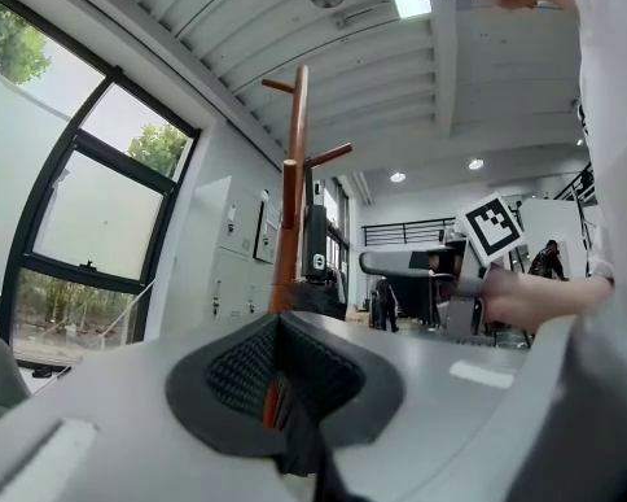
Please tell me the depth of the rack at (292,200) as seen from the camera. 0.23 metres
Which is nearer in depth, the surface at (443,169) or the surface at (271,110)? the surface at (271,110)
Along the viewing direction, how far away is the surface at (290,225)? 0.26 metres
